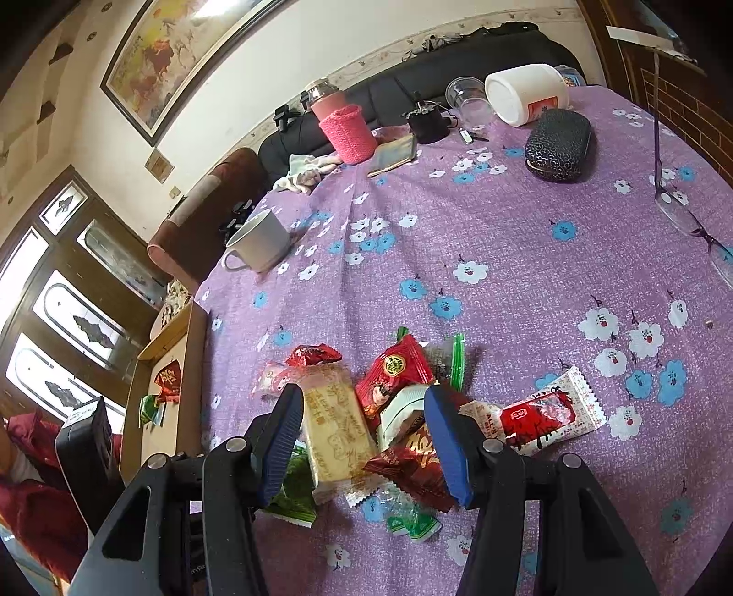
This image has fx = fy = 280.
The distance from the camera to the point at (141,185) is 194.2cm.
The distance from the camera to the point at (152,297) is 263.2cm.
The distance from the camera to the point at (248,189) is 155.8cm.
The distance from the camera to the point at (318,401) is 17.9cm.
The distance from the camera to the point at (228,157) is 151.7cm.
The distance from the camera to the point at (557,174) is 18.7cm.
